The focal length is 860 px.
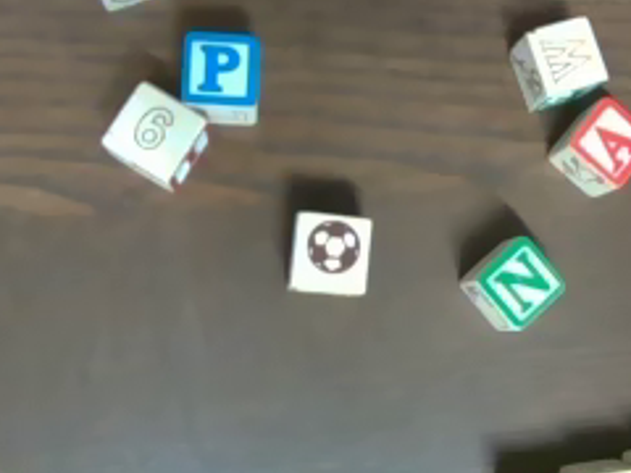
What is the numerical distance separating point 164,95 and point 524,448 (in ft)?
0.696

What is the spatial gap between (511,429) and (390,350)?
64 mm

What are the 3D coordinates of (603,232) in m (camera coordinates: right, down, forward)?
(0.133, -0.002, 0.381)

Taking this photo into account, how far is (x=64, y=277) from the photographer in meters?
0.365

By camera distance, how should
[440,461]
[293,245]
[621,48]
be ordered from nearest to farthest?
[293,245]
[440,461]
[621,48]

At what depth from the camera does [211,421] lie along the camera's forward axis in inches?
14.24

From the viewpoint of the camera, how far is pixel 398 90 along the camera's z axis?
38.2cm

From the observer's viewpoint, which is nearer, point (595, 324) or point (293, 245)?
point (293, 245)

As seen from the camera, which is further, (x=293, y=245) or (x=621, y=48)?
(x=621, y=48)

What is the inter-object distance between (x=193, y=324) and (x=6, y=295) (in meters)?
0.075

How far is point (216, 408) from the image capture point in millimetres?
362

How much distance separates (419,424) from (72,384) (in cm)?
14.4

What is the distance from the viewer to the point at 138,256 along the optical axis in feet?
1.207

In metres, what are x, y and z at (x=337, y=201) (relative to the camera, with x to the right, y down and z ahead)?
(0.011, -0.015, 0.375)

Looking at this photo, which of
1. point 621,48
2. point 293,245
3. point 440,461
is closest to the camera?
point 293,245

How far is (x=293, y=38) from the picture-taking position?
38.2cm

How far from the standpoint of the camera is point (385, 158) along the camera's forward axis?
1.242 ft

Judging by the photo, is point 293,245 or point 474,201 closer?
point 293,245

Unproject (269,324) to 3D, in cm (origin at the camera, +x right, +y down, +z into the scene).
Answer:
(-1.8, 3.7, 36.8)

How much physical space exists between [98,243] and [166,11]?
104 mm

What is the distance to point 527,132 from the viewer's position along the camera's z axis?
38.4 cm

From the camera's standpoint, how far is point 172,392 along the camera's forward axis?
36.2 cm
